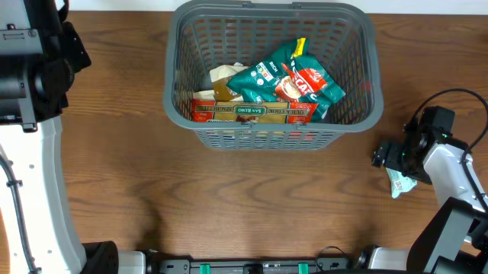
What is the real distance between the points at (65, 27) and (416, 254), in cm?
59.5
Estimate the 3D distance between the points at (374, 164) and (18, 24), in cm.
74.3
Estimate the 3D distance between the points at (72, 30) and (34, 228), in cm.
30.0
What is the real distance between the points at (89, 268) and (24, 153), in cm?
15.6
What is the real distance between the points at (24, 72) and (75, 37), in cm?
21.7
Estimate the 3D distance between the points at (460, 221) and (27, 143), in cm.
49.9
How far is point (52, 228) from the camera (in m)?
0.36
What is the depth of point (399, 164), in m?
0.79
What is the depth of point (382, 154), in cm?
82.6
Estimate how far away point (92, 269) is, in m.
0.40
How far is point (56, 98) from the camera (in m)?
0.35
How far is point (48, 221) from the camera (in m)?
0.35
